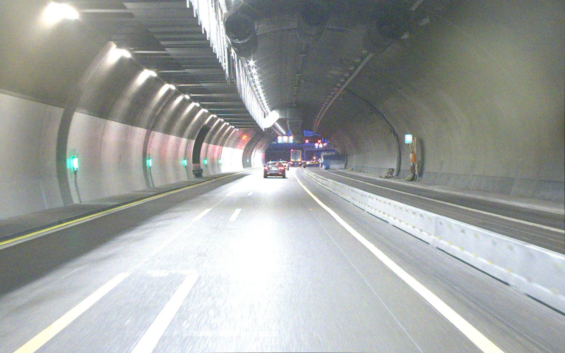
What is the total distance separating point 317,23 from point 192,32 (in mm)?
14091

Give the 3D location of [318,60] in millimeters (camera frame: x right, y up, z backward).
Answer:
(2540, 7461, -67097)

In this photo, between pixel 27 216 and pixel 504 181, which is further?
pixel 504 181

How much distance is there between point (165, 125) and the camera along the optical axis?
53483mm

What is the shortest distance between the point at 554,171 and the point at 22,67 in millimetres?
21674

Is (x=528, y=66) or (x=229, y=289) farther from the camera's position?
(x=528, y=66)

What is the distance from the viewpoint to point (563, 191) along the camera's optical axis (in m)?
36.0

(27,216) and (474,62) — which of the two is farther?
(474,62)

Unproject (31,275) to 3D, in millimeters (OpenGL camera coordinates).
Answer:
(-3253, -1333, -13192)

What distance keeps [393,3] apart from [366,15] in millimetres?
4496

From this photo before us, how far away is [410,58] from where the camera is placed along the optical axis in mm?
52832

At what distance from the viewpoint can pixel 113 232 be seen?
20938 millimetres

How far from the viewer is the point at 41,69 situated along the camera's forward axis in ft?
82.7

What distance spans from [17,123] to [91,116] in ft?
28.3

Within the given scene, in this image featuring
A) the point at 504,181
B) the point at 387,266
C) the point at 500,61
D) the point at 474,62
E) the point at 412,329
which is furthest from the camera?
the point at 504,181

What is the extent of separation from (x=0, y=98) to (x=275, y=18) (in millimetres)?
24018

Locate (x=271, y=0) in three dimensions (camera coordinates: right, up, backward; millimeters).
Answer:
(-360, 6814, -40024)

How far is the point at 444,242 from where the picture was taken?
55.8ft

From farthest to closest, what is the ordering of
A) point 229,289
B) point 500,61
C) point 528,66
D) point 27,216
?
point 500,61 → point 528,66 → point 27,216 → point 229,289

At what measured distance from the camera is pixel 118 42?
30687 millimetres

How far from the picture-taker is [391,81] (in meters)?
65.5

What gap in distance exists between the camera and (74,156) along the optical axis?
32.2 metres

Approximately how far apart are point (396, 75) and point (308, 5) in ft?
65.2
